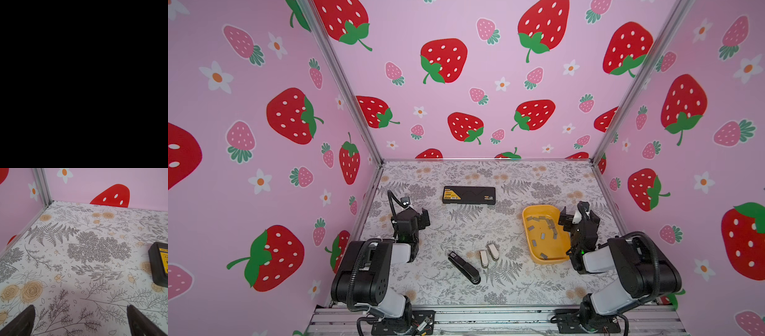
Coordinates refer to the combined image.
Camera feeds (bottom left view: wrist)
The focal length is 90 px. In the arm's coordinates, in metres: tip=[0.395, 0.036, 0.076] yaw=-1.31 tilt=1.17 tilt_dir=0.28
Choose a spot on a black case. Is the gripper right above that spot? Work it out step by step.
Black case: at (162, 283)
Where the gripper would land: (83, 321)
Offset right in the image ≈ 0.142 m
Offset up in the image ≈ 0.050 m
Image right, in the arm's axes = (cos(yaw), sin(yaw)) = (cos(-1.31), sin(-1.31)) = (0.258, -0.966)
Image up, in the arm's axes = (-sin(yaw), cos(yaw)) = (0.966, 0.258)
Move = offset right × image right + offset up × image up = 0.142 × (0.258, -0.966) + 0.050 × (0.966, 0.258) = (0.085, -0.124) m
New position = tip + move = (0.395, 0.036) + (0.085, -0.124) = (0.480, -0.088) m
Distance to move = √(0.085² + (-0.124)²) = 0.150 m
Lined up (within 0.02 m)? 0.150 ≥ 0.02, so no
